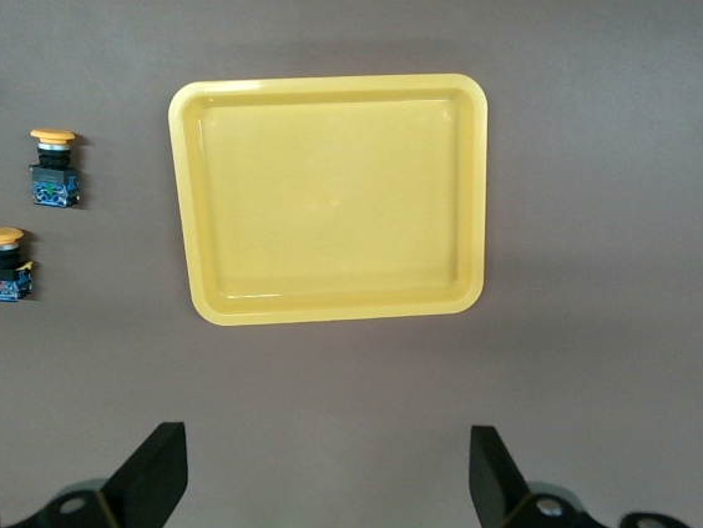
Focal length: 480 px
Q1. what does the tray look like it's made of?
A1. it looks like it's made of smooth, slightly shiny plastic.

Q2. What's the length of the vector from point (122, 524) to point (378, 420)? Measure in millimetres.
A2. 538 mm.

Q3. camera to the yellow-capped buttons at pixel (5, 264) distance pls
Measure in millimetres.
A3. 534 mm.

Q4. Which is at a greater distance from the camera, point (588, 501) or the yellow tray at pixel (188, 196)?
A4. Point (588, 501).

Q5. Estimate the distance that separates the yellow-capped buttons at pixel (5, 264) and the yellow tray at pixel (188, 196). Measure in millimetres.
A5. 218 mm.

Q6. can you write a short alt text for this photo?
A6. an empty yellow tray on a grey surface, with two small yellow-topped devices to the left and dark gripper fingers at the bottom.

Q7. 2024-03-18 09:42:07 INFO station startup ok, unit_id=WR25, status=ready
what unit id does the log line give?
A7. the unit id in the log is WR25.

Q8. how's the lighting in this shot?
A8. soft and fairly even, a bit dim

